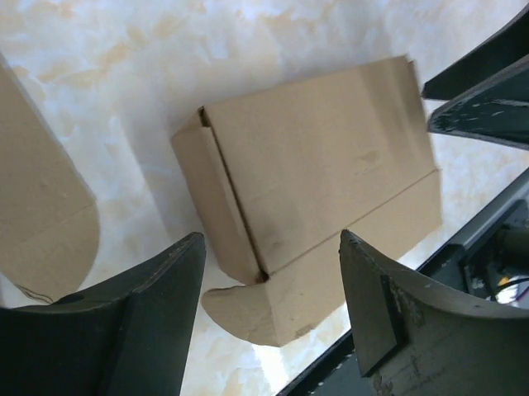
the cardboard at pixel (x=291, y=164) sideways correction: Right 11 mm
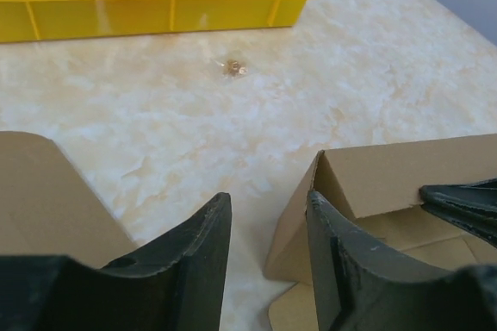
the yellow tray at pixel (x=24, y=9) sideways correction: Left 204 mm
